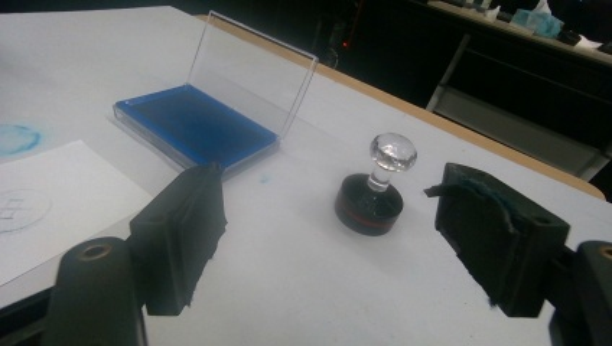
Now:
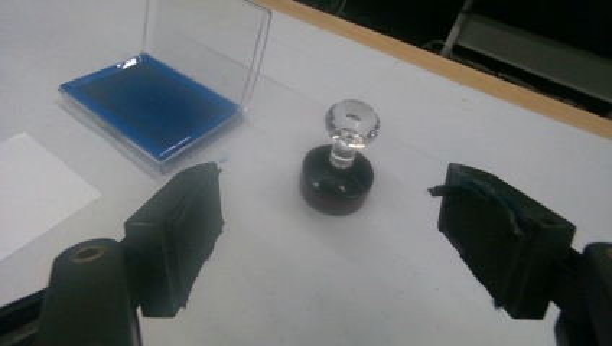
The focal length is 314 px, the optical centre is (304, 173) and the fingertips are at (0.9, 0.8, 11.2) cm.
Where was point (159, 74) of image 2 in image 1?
[204, 102]
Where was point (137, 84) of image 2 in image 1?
[184, 108]
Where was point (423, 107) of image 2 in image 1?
[430, 153]
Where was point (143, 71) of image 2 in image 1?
[189, 98]
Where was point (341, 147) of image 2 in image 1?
[378, 174]
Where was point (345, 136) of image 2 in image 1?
[386, 162]
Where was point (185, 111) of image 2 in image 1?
[229, 135]
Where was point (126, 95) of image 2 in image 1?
[175, 116]
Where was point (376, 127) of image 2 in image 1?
[412, 157]
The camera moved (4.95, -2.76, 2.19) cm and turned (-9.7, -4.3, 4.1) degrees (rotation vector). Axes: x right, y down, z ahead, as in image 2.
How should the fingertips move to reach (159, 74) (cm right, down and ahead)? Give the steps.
Same point in image 1: (204, 102)
Lens distortion: small
Corrected for the turn = (204, 102) rotated by (9.7, 4.3, -4.1) degrees = (218, 53)
Shift in x = 218 − 159 = 59 px
Pixels from centre = 218 − 304 = -86 px
Depth = (focal length × move right − pixels from centre × move ahead) / shift = (314 × 4.95 − (-86) × 2.19) / 59 = (1554.3 − (-188.34)) / 59 = 1742.64 / 59 = 29.5 cm
Right of the camera ≈ -13.7 cm
Down from the camera ≈ -9.5 cm
Offset = (right, down, depth) − fingertips = (-13.7, -9.5, 29.5) − (0.9, 0.8, 11.2) = (-14.6, -10.3, 18.3) cm
Between the fingers? no
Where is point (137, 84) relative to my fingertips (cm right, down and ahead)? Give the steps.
Same point in image 1: (184, 108)
Lens distortion: small
Corrected for the turn = (184, 108) rotated by (9.7, 4.3, -4.1) degrees = (199, 61)
Shift in x = 199 − 137 = 62 px
Pixels from centre = 199 − 304 = -105 px
Depth = (focal length × move right − pixels from centre × move ahead) / shift = (314 × 4.95 − (-105) × 2.19) / 62 = (1554.3 − (-229.95)) / 62 = 1784.25 / 62 = 28.8 cm
Right of the camera ≈ -15.5 cm
Down from the camera ≈ -8.3 cm
Offset = (right, down, depth) − fingertips = (-15.5, -8.3, 28.8) − (0.9, 0.8, 11.2) = (-16.4, -9.1, 17.6) cm
Between the fingers? no
